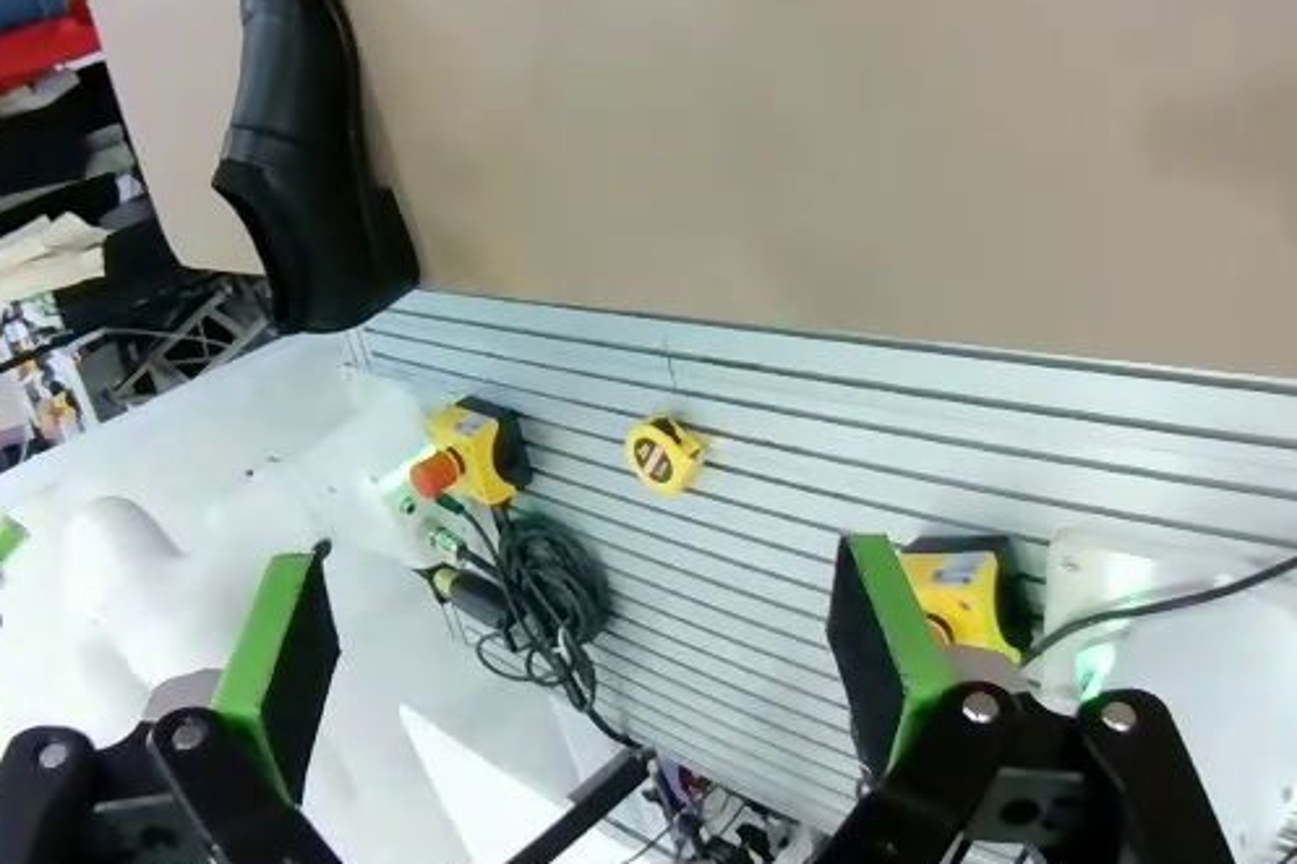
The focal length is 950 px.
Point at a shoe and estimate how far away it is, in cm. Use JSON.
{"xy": [324, 225], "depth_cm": 56.8}
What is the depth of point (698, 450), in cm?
69.6
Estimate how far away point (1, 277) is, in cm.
163.6
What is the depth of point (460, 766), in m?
1.132
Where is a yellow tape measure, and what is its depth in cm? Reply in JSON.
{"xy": [661, 447], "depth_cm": 70.7}
